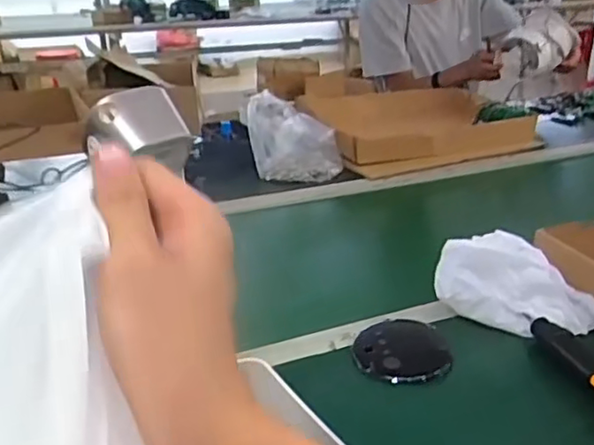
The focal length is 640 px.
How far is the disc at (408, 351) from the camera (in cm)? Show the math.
Edge pixels: (352, 354), (450, 349)
Actual span ≈ 10.7 cm
Span in the image = √((450 − 352)² + (354 − 349)²) = 98 px
Depth = focal length × actual span ÷ span in the image = 640 × 10.7 ÷ 98 = 69.9 cm
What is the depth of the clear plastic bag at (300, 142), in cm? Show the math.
Edge pixels: (249, 138), (335, 138)
Actual span ≈ 16.9 cm
Span in the image = 335 − 249 = 86 px
Depth = focal length × actual span ÷ span in the image = 640 × 16.9 ÷ 86 = 125.8 cm
